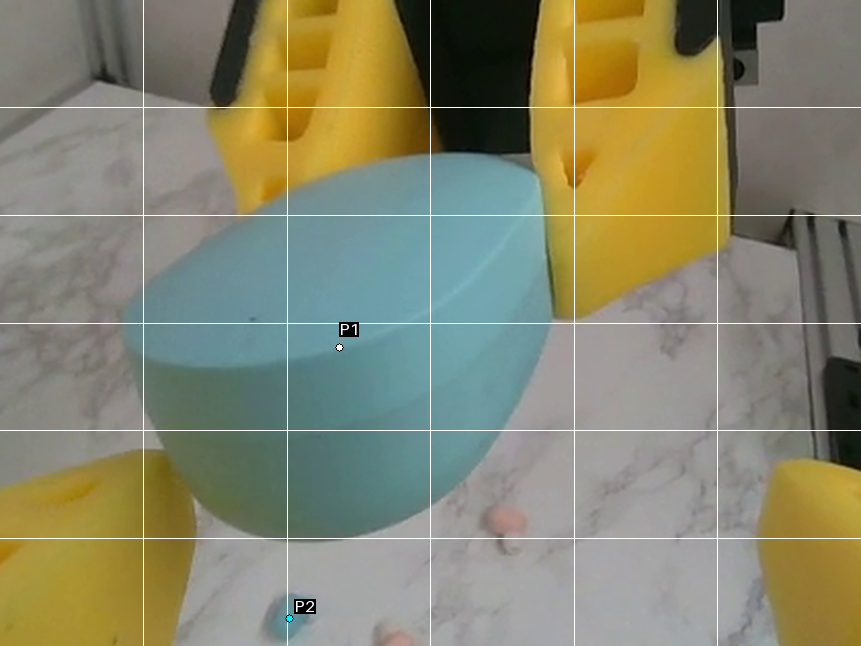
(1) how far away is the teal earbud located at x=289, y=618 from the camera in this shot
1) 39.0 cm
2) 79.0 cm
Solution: 1
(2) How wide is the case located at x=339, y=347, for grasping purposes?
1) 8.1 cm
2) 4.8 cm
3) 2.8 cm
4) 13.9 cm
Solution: 2
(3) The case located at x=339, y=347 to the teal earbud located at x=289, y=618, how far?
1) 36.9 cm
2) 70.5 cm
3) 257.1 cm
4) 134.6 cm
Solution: 1
